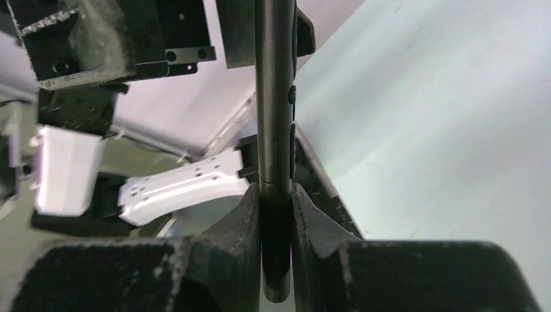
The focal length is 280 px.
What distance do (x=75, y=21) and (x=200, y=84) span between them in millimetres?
570

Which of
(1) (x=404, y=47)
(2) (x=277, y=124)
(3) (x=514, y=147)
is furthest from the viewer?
(1) (x=404, y=47)

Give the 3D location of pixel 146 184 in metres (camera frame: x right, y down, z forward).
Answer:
(-0.194, 0.041, 0.412)

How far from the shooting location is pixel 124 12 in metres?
0.14

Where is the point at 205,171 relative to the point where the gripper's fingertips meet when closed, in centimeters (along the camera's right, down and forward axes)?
(-10.3, 0.3, 25.4)

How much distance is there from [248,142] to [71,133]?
21.2cm

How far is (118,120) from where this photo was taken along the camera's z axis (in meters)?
0.64

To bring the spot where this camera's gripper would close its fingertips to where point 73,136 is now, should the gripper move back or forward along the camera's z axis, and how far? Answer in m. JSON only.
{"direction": "forward", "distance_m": 0.117}

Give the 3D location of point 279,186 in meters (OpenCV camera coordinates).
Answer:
(0.001, 0.012, 0.109)

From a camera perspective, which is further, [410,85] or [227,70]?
[227,70]

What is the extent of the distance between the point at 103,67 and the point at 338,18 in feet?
2.07

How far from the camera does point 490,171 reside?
32.9cm

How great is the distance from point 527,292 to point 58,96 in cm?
29.0

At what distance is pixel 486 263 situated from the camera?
3.2cm

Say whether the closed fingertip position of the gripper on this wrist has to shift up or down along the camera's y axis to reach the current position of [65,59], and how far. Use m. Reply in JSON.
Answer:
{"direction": "up", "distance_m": 0.060}

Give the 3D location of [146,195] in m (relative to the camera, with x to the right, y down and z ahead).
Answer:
(-0.188, 0.055, 0.399)

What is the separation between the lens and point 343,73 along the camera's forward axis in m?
0.54

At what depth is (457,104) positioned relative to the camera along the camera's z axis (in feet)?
1.24

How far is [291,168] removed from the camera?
11.0 cm

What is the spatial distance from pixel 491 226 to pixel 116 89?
1.349 feet

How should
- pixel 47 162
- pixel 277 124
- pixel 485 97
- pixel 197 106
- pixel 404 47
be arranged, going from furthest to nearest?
1. pixel 197 106
2. pixel 404 47
3. pixel 485 97
4. pixel 47 162
5. pixel 277 124

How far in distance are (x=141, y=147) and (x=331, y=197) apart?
1.593ft

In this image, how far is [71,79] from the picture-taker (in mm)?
106

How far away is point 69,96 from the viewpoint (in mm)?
227

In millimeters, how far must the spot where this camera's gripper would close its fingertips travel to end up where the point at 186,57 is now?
98

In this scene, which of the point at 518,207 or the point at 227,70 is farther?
the point at 227,70

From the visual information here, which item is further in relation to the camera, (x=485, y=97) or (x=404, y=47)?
(x=404, y=47)
